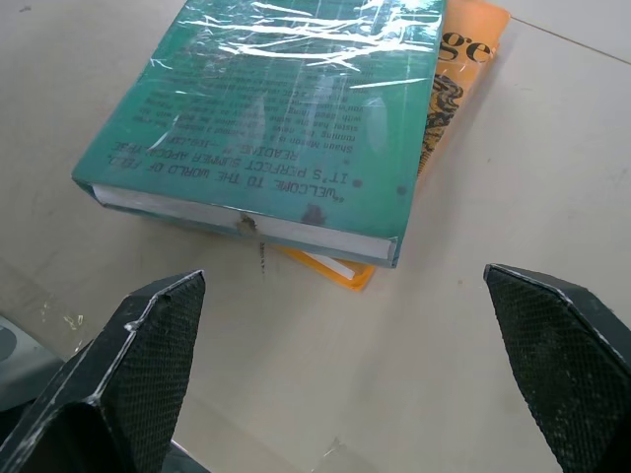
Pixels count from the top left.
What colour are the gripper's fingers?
Black
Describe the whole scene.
A thick green book with a shiny cover rests on top of an orange-yellow book on a pale, slightly marked surface. Two dark, textured gripper fingers reach in from the lower left and right. A light grey object is partly visible at the left edge.
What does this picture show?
Two stacked books lie on a pale surface in front of a gripper's open fingers.
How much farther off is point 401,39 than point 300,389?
30mm.
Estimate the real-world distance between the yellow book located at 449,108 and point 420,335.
117mm.
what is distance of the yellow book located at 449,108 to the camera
201mm.
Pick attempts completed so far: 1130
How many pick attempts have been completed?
1130 pick attempts
